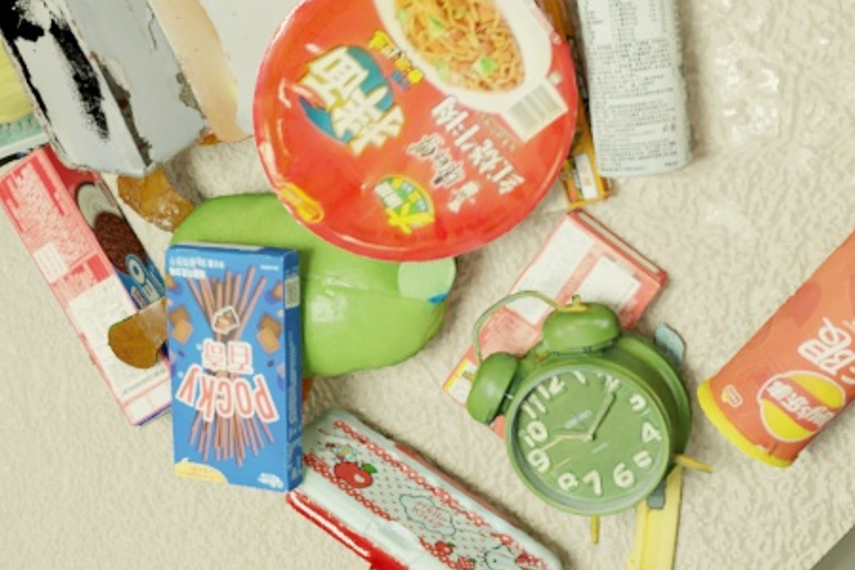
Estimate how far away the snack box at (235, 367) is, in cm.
112.0
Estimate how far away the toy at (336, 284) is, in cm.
116.2
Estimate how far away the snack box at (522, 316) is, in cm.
111.9
